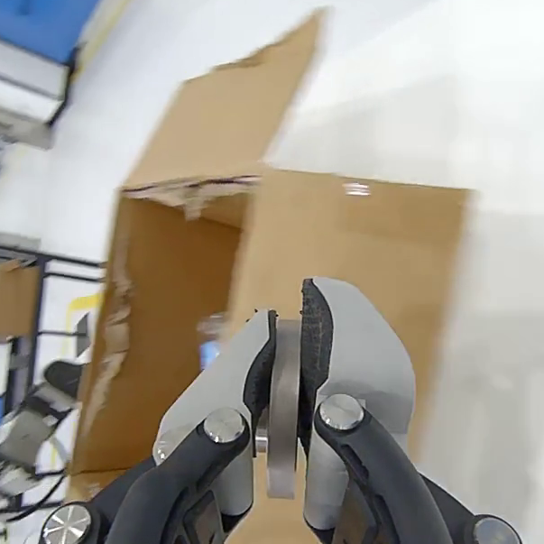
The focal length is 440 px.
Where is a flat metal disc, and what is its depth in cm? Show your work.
Position in the image: (281, 420)
Endpoints: (281, 499), (285, 319)
Size in the image = √((285 - 281)² + (499 - 319)²) = 180 px
Physical size ≈ 4.5 cm
Depth = focal length · physical size / size in the image = 440 · 4.5 / 180 = 11.0 cm
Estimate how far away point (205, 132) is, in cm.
33.7
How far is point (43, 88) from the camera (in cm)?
371.6
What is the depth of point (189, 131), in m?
0.360
